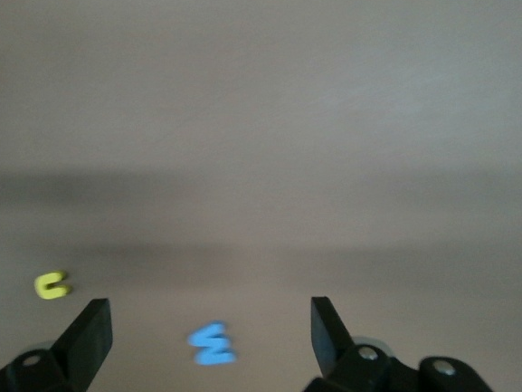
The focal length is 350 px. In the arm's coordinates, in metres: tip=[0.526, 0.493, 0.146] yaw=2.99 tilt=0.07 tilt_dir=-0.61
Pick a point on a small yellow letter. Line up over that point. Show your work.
Small yellow letter: at (51, 286)
Where the gripper would land: (231, 227)
Error right in the picture ≈ -0.170 m
Error up in the picture ≈ -0.055 m
Picture right, in the arm's axes = (cos(yaw), sin(yaw)) = (cos(2.99), sin(2.99)) = (-0.989, 0.151)
Picture up, in the arm's axes = (-sin(yaw), cos(yaw)) = (-0.151, -0.989)
Move = error right × picture right + error up × picture up = -0.170 × (-0.989, 0.151) + (-0.055) × (-0.151, -0.989) = (0.176, 0.029) m
New position = tip + move = (0.526, 0.493) + (0.176, 0.029) = (0.702, 0.522) m
Distance to move = √(0.176² + 0.029²) = 0.178 m
Lined up to begin with (within 0.02 m)? 0.178 ≥ 0.02, so no
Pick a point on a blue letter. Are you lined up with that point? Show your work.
Blue letter: at (212, 344)
Where the gripper would land: (231, 227)
Error right in the picture ≈ -0.019 m
Error up in the picture ≈ -0.107 m
Picture right, in the arm's axes = (cos(yaw), sin(yaw)) = (cos(2.99), sin(2.99)) = (-0.989, 0.151)
Picture up, in the arm's axes = (-sin(yaw), cos(yaw)) = (-0.151, -0.989)
Move = error right × picture right + error up × picture up = -0.019 × (-0.989, 0.151) + (-0.107) × (-0.151, -0.989) = (0.035, 0.103) m
New position = tip + move = (0.526, 0.493) + (0.035, 0.103) = (0.561, 0.596) m
Distance to move = √(0.035² + 0.103²) = 0.109 m
Lined up (within 0.02 m)? 0.109 ≥ 0.02, so no
